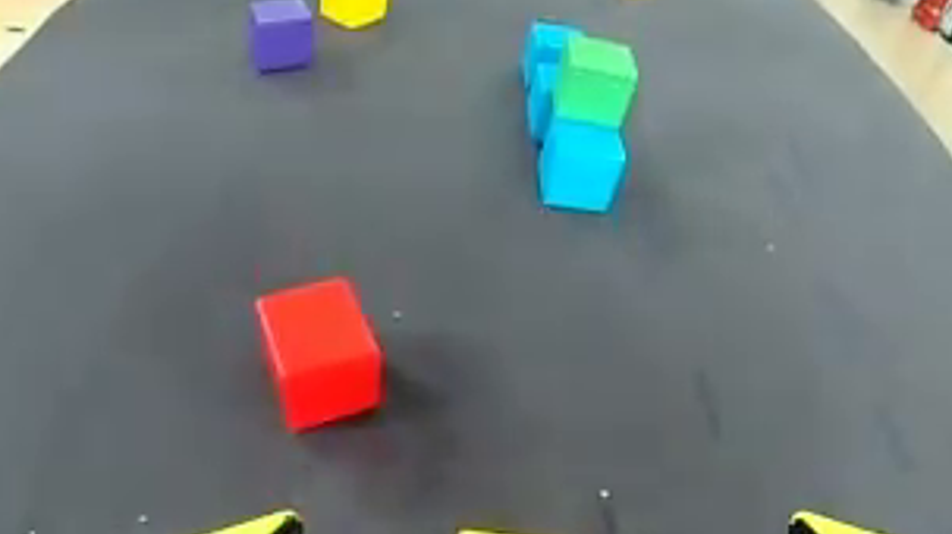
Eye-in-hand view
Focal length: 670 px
The estimated width of the green cube @ column 595, row 80 is 1.2 inches.
For the green cube @ column 595, row 80 versus the red cube @ column 322, row 347, closer to the camera is the red cube.
